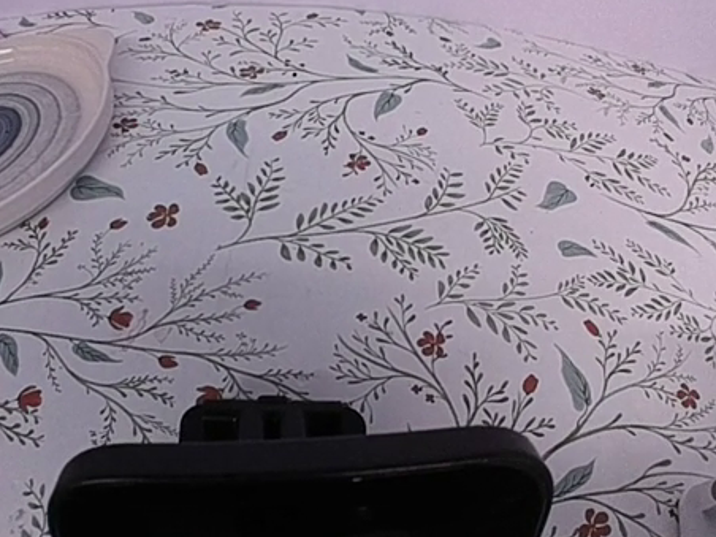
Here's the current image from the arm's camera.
what depth is the point at (141,214) at
A) 3 inches
B) 10 inches
C) 5 inches

B

Checking: how far is the point at (651,79) from my camera right now?
A) 9 inches
B) 17 inches

B

Let me know the depth of the point at (487,209).
A) 11 inches
B) 21 inches

A

Along the viewing direction, how far away is the point at (168,159)?
A) 11 inches
B) 7 inches

A

Find the distance between the point at (46,447) and the camera.
A) 11 inches
B) 17 inches
C) 7 inches
D) 4 inches

C

Relative to the camera, is the point at (75,406) nearer than the point at (309,127)?
A) Yes
B) No

A

Please determine how far apart the point at (141,214) and the point at (46,447) are.
A) 3 inches
B) 2 inches
C) 1 inch
D) 5 inches

D

Kindly provide the distance between the point at (168,159) and the point at (487,209).
A) 15 inches
B) 1 inch
C) 3 inches
D) 7 inches

D

